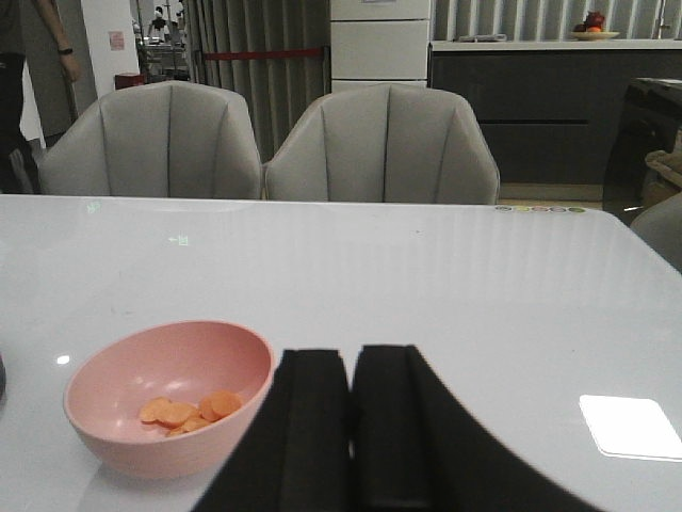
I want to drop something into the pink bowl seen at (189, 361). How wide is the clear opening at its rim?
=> approximately 129 mm
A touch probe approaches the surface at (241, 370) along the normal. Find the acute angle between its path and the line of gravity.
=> approximately 65 degrees
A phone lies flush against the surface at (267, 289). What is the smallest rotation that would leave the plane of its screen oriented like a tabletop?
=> approximately 0 degrees
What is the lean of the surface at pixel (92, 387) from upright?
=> approximately 19 degrees
